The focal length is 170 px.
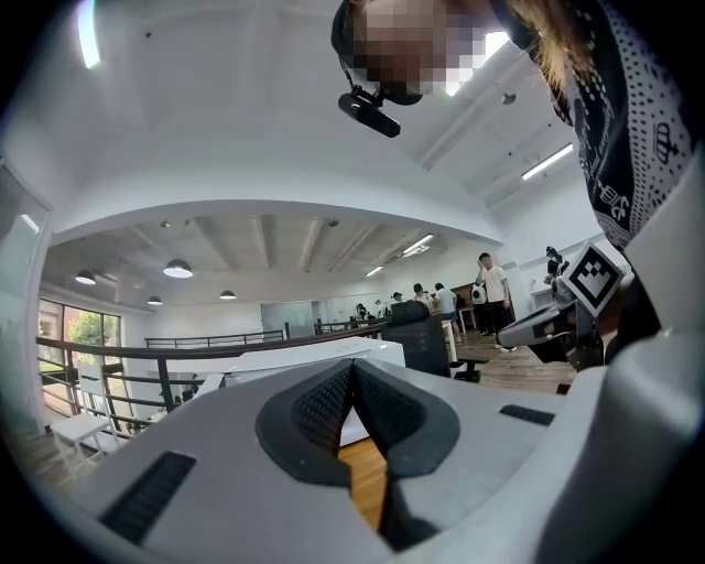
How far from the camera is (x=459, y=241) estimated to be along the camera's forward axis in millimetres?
4570

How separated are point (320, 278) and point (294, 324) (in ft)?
5.877

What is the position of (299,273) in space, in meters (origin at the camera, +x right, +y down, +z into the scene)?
(-1.782, -0.253, 5.541)

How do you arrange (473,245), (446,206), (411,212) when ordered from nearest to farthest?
1. (411,212)
2. (446,206)
3. (473,245)

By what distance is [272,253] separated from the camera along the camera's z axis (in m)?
4.595

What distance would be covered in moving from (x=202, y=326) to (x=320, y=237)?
171.01 inches

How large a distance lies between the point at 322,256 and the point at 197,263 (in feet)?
12.433

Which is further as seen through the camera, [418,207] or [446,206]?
[446,206]

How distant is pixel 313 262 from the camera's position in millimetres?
5553

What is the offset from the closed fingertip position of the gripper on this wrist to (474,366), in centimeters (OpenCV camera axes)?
(86.1, 55.1, 84.7)

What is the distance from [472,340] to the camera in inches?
126.23

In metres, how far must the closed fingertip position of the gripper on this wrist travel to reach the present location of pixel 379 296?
5.642

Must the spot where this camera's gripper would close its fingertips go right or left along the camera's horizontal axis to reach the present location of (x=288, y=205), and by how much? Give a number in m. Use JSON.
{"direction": "left", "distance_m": 0.583}

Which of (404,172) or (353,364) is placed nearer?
(353,364)

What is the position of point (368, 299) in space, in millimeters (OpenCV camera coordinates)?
(581, 617, 5709)

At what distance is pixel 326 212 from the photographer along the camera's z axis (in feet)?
5.208

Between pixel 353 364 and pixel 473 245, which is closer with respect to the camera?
pixel 353 364

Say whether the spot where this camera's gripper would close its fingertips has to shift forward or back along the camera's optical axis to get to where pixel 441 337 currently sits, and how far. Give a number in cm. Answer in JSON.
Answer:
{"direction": "forward", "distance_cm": 115.2}

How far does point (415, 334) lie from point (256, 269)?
5195mm

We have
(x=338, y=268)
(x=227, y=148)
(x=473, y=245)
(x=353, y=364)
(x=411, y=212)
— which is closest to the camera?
(x=353, y=364)

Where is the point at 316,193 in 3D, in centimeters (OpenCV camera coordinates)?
(-33.4, -84.5, 148.4)

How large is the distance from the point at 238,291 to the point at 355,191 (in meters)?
4.710

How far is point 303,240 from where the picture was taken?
4386 mm

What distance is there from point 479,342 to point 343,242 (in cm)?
429.7

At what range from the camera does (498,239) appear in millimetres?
3236

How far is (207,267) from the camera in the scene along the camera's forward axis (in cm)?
407.0

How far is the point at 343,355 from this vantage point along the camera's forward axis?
1.231ft
